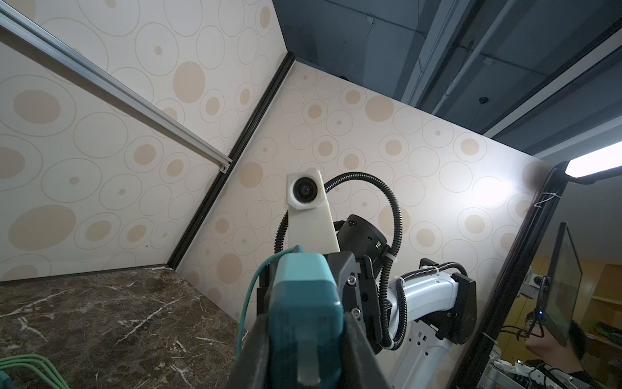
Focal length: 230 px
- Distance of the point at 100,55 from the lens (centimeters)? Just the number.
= 43.6
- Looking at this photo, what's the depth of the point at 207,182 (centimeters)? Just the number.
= 87.5
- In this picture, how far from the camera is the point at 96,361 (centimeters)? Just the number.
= 39.1
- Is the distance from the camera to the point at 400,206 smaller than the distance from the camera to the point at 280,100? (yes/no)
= yes
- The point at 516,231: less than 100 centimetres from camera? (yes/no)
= yes
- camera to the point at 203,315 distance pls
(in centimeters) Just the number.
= 67.6
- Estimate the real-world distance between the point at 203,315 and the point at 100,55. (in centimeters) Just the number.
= 65.0
